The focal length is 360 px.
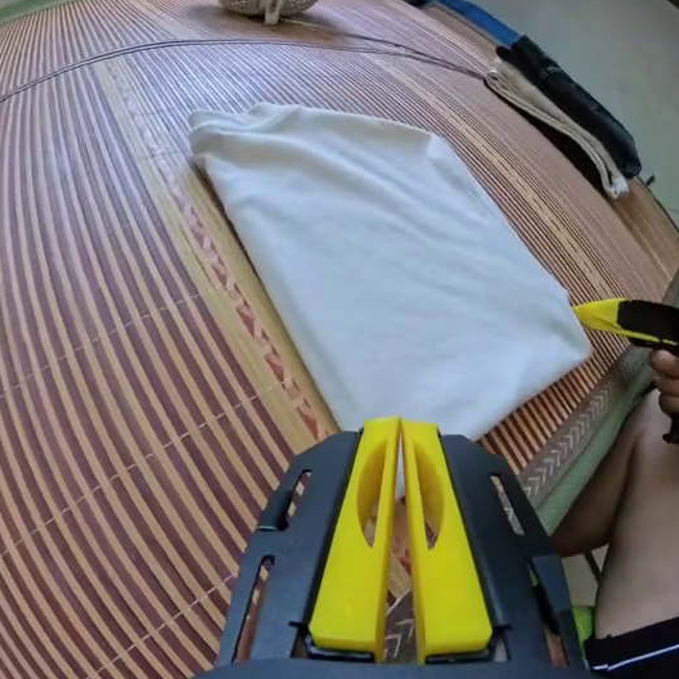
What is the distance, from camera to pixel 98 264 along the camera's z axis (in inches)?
8.76

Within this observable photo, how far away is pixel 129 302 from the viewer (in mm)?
217

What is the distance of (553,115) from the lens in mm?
668

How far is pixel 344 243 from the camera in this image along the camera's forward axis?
0.282m

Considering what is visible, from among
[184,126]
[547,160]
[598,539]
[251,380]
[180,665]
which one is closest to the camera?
[180,665]

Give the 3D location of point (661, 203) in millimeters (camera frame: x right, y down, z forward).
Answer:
(1184, -610, 1005)

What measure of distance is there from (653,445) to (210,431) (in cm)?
51.7

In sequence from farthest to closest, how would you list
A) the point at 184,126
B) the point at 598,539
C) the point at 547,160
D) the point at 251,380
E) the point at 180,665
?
the point at 547,160 → the point at 598,539 → the point at 184,126 → the point at 251,380 → the point at 180,665

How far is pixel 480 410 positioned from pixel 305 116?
1.010 ft

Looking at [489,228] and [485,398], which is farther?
[489,228]

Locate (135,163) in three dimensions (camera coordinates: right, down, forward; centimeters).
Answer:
(-17.7, -15.8, 27.6)

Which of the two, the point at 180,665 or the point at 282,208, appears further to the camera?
the point at 282,208

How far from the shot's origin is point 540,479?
263 millimetres

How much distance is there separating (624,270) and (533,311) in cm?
37.9

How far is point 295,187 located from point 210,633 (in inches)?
12.30

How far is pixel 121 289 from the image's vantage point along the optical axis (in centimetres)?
21.9

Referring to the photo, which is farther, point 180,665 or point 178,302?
point 178,302

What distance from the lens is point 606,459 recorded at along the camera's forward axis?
1.280 ft

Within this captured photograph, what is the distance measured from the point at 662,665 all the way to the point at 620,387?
1.193ft

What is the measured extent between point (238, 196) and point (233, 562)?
0.248 meters

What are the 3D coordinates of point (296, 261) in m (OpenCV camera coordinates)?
(-0.031, -0.055, 0.258)

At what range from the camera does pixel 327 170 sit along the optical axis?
1.021ft

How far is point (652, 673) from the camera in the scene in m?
0.185
